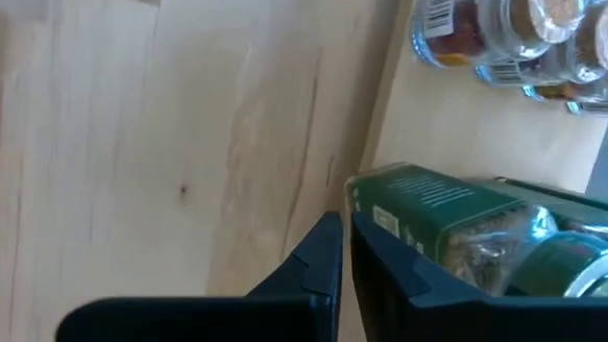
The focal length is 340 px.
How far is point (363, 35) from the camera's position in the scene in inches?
8.22

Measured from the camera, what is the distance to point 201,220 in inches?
7.77

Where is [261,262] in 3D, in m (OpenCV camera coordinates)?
(-0.027, 0.058, 0.217)

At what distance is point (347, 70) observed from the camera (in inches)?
8.26

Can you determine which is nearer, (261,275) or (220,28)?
(220,28)

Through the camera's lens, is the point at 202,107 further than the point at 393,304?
Yes

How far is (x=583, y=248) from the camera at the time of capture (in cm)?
9.1

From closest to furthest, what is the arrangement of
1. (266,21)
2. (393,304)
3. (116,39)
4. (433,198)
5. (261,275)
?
(393,304)
(433,198)
(116,39)
(266,21)
(261,275)

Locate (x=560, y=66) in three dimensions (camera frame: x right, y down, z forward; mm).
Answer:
(115, -47, 146)

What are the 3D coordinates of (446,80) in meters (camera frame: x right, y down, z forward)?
(0.079, -0.050, 0.185)

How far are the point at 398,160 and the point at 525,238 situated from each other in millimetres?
89

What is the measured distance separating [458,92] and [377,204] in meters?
0.10

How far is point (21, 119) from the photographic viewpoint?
0.16 m

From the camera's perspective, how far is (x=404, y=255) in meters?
0.07

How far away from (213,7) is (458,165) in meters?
0.16

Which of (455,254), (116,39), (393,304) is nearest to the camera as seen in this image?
(393,304)

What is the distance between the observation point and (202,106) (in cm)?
18.4

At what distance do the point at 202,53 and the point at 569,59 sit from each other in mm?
173

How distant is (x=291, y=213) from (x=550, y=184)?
0.613 ft

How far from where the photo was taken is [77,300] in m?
0.18

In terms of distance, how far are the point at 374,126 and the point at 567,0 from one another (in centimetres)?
9.4

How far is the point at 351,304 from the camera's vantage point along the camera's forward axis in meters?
0.20
